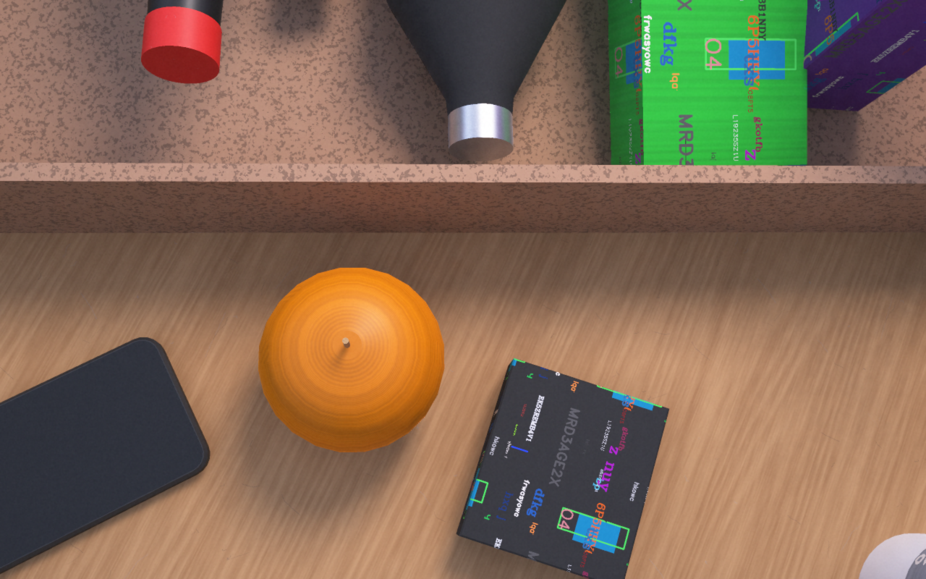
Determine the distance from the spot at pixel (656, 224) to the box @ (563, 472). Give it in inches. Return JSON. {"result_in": 5.2}
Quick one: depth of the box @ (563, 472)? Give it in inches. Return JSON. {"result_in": 16.1}
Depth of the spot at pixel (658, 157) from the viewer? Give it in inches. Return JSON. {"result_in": 16.5}
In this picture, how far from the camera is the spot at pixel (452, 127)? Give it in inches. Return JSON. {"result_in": 16.3}
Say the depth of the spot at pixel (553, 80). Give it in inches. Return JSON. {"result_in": 18.8}
